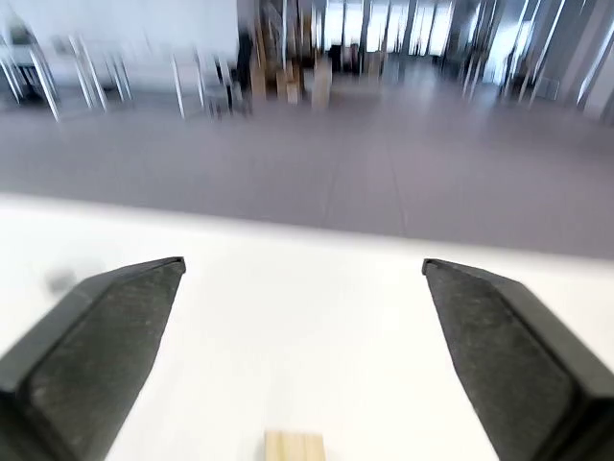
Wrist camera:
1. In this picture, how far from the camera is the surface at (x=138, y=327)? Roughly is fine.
0.07m
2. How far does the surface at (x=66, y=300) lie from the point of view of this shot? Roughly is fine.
0.06m
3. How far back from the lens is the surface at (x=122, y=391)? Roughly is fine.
0.07m
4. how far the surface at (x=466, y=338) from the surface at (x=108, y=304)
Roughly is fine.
0.09m
